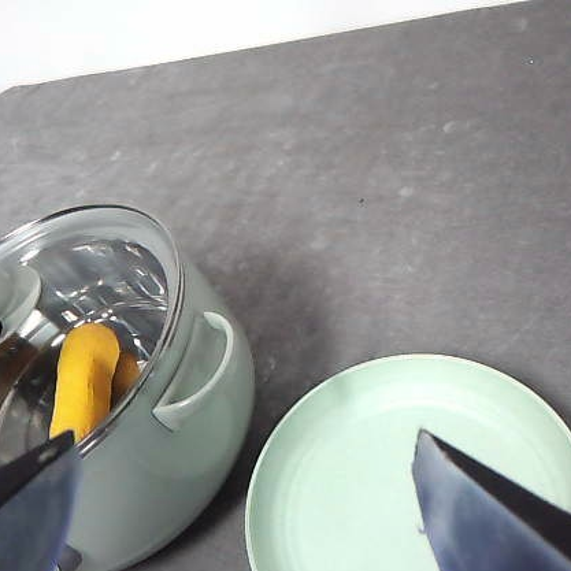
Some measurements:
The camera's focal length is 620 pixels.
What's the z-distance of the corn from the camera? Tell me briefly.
The corn sits about 44.5 cm away.
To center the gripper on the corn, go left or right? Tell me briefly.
left
